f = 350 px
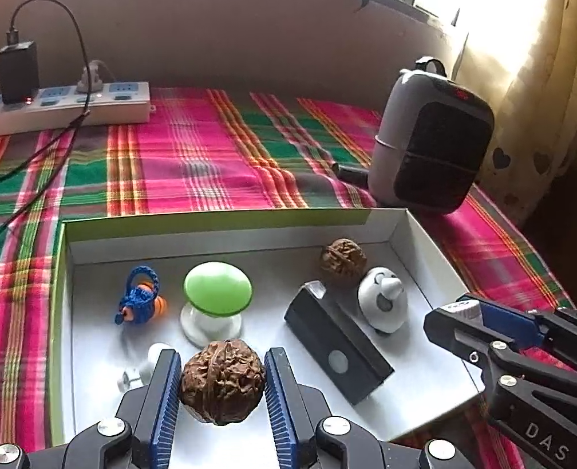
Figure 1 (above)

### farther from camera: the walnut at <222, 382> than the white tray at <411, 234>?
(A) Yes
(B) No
(B)

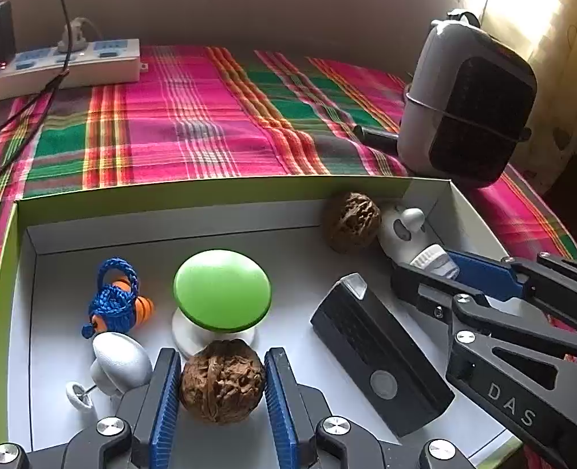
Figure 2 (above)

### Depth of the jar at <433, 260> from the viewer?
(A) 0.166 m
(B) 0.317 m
(A)

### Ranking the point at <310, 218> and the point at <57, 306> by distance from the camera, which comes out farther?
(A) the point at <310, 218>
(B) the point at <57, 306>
(A)

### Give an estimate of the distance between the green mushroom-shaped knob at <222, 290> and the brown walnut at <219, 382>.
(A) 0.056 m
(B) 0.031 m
(B)

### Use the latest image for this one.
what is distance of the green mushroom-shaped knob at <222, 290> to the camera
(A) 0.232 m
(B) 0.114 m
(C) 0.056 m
(B)

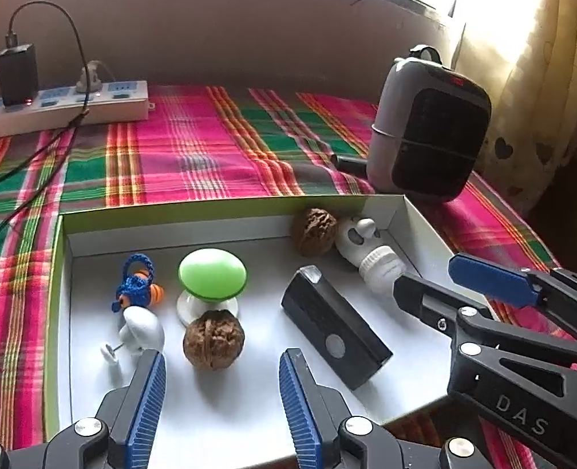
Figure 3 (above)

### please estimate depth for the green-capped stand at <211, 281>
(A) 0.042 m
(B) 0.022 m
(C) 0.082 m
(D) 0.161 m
(D)

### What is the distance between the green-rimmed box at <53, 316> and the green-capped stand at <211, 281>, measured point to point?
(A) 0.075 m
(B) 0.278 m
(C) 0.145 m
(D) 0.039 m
(A)

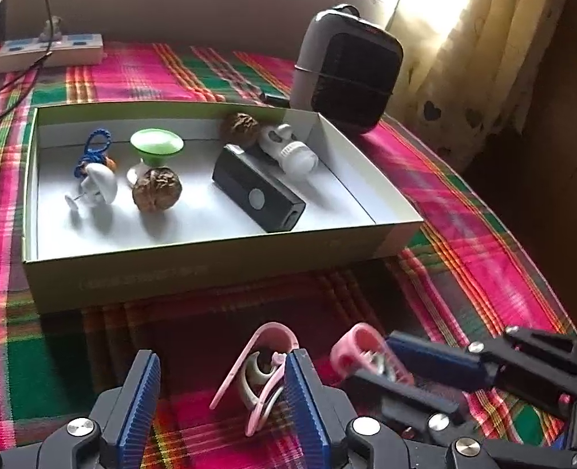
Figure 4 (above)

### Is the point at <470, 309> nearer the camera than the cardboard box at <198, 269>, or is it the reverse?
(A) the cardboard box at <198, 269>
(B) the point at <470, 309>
(A)

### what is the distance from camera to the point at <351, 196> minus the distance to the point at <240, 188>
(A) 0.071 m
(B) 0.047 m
(A)

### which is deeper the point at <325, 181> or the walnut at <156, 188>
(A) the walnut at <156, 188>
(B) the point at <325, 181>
(B)

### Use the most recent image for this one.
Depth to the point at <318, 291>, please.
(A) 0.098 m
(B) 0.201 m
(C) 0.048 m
(B)

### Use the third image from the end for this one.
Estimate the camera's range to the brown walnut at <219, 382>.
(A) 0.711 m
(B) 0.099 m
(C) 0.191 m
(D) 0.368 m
(B)

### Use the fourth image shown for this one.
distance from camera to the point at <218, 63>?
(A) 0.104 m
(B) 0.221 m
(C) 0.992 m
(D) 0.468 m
(D)

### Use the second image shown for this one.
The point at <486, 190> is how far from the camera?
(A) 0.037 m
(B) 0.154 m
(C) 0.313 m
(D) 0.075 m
(C)

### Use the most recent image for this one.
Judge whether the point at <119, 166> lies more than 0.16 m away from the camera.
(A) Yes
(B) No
(A)

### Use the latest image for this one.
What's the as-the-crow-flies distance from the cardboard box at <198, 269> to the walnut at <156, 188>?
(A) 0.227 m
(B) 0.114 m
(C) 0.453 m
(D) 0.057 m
(D)

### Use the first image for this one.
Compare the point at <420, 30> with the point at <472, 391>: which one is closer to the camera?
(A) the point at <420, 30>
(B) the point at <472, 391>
(B)

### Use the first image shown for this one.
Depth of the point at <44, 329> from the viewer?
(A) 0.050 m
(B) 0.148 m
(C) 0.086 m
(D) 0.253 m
(B)

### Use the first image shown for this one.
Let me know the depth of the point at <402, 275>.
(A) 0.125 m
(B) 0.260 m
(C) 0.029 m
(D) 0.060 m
(B)

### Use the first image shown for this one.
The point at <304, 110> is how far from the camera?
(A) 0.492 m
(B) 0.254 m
(A)

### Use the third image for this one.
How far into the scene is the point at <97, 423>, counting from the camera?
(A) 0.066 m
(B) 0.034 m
(A)

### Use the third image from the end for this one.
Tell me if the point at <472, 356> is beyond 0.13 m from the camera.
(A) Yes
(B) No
(B)

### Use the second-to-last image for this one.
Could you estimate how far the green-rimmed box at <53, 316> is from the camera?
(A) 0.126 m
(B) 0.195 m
(A)

